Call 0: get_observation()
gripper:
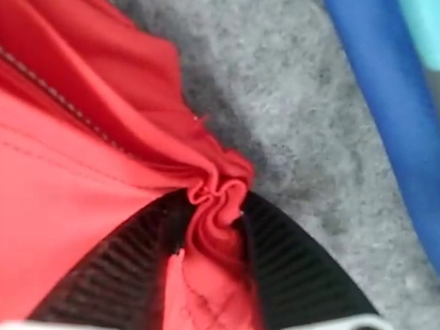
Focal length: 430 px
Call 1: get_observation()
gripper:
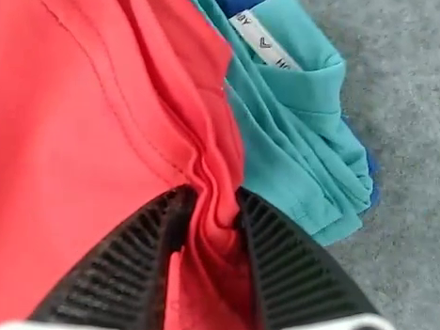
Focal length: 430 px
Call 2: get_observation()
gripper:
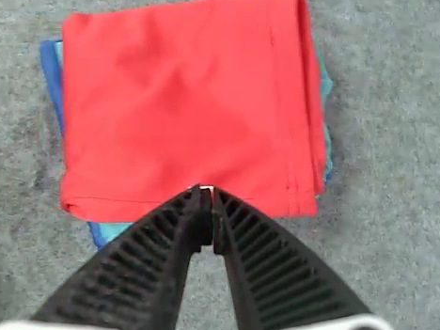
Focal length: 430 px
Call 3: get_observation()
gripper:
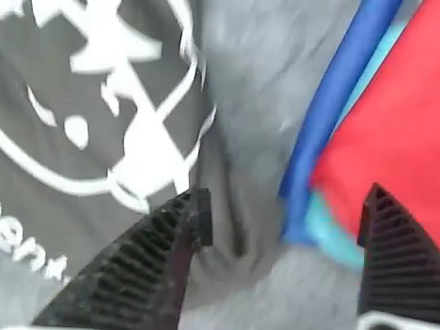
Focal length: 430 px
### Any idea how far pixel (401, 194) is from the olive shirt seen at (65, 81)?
6.2 in.

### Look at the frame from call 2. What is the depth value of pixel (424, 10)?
14.2 in.

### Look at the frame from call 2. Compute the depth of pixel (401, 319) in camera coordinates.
13.4 in.

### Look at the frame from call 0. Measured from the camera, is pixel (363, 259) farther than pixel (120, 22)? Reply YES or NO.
YES.

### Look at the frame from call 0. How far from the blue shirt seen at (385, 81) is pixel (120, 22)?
2.3 in.

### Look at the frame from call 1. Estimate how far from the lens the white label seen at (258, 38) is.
7.6 in.

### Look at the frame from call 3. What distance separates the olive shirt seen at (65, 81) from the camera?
8.0 in.

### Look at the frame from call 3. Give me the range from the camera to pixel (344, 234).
7.4 in.

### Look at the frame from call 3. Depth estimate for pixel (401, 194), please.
6.5 in.

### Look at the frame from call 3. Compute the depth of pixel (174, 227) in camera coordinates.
4.5 in.

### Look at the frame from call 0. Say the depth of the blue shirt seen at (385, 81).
3.5 in.

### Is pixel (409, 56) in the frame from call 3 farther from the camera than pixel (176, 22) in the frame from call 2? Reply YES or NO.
NO.

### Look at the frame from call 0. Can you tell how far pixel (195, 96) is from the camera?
4.3 in.

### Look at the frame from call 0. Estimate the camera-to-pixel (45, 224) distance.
4.8 in.

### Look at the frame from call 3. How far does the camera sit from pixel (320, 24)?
8.1 in.

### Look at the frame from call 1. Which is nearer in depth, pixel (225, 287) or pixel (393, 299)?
Pixel (225, 287).

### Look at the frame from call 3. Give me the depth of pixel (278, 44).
8.1 in.

